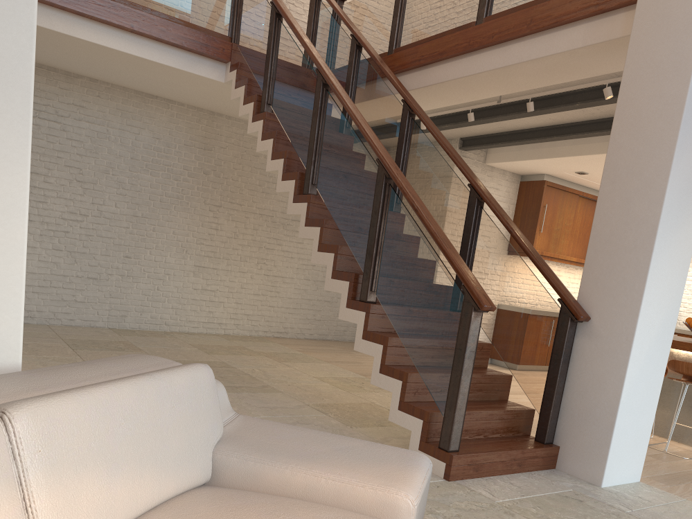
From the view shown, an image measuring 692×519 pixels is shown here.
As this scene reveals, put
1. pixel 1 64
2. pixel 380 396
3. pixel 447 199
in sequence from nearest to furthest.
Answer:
pixel 1 64, pixel 447 199, pixel 380 396

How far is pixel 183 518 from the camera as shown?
1.53m

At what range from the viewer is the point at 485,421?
3.85 metres

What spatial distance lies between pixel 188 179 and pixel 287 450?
6545mm

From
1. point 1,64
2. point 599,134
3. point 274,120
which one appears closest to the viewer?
point 1,64

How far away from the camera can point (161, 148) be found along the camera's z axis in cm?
786

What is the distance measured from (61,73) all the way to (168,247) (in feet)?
7.19

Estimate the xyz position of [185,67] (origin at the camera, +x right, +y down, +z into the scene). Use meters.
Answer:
(-1.62, -1.89, 6.56)

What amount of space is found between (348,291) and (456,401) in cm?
133

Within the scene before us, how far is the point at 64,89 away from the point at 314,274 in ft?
12.8

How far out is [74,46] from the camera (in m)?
6.29

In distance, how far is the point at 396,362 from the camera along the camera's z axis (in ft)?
13.3

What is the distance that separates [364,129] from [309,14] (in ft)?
10.9

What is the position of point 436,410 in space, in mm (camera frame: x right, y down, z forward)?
(565, 927, 3651)

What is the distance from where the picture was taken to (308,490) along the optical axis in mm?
1835

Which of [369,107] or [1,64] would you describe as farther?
[369,107]

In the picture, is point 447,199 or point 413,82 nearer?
point 447,199

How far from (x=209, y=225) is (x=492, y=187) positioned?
13.1 ft

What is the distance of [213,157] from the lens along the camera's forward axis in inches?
324

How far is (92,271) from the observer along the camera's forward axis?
7.43 meters

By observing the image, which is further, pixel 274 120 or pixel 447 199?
pixel 274 120

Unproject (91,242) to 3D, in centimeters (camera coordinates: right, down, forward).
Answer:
(-306, -19, 742)

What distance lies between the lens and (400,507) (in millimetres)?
1759
